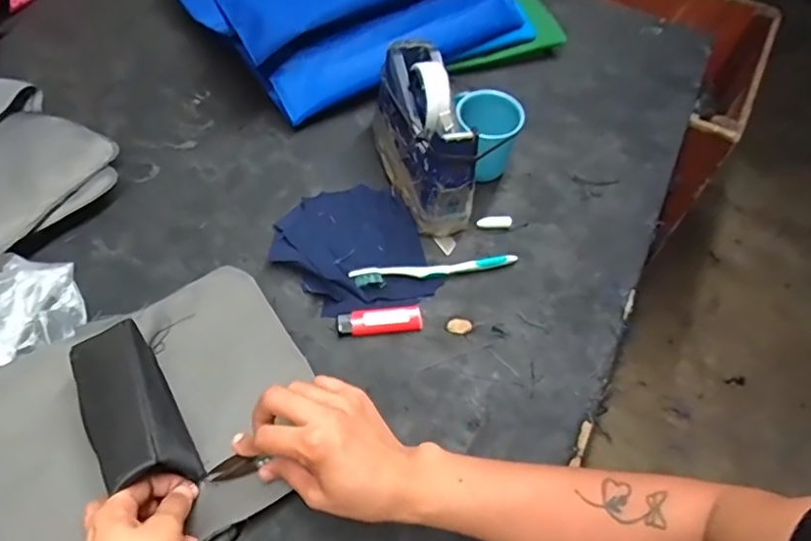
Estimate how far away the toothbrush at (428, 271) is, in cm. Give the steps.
Edges: (351, 279), (518, 257)
True size across the view: about 17.2 cm
Apparent size = sqrt((518 - 351)^2 + (279 - 257)^2) = 168 px
Focal length: about 570 px
Distance from the camera = focal length * true size / apparent size = 570 * 17.2 / 168 = 58.4 cm
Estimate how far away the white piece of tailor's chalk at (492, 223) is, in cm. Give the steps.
Edges: (476, 222), (512, 222)
True size across the view: about 4.1 cm
Apparent size = 512 - 476 = 36 px
Distance from the camera = focal length * true size / apparent size = 570 * 4.1 / 36 = 64.9 cm
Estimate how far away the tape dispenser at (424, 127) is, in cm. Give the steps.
Edges: (387, 51), (463, 230)
True size across the view: about 21.5 cm
Apparent size = sqrt((463 - 387)^2 + (230 - 51)^2) = 194 px
Distance from the camera = focal length * true size / apparent size = 570 * 21.5 / 194 = 63.2 cm
